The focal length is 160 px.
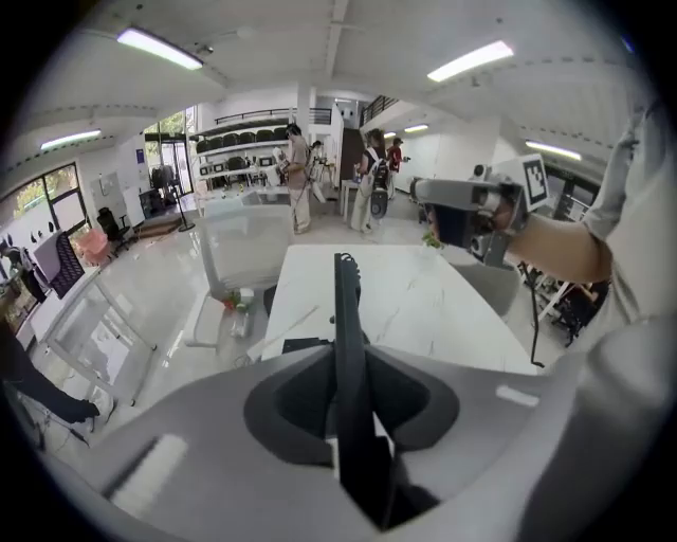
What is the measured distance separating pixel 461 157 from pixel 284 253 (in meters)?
4.387

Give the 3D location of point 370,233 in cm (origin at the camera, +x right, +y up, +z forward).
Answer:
(47.7, 61.2, 281.8)

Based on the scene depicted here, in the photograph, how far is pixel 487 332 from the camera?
13.91 inches

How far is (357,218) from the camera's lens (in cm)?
272.6

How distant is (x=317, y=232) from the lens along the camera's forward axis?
2732mm

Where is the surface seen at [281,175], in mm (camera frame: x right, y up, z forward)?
(-865, 1278, 1946)

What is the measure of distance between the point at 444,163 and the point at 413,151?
1468 mm

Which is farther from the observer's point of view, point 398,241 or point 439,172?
point 439,172

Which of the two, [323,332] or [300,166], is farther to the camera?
[300,166]

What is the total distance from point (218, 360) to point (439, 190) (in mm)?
884

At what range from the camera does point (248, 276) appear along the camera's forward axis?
0.740 m

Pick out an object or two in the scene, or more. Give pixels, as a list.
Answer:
- handset (306,345)

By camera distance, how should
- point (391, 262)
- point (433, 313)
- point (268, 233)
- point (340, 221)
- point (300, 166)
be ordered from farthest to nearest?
point (340, 221) > point (300, 166) > point (268, 233) > point (391, 262) > point (433, 313)

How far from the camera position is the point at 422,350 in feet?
1.066

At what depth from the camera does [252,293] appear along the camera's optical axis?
2.459ft

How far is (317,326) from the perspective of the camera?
36.7cm

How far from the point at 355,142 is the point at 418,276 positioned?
778.0 centimetres

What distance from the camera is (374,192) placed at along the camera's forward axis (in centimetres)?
211.7
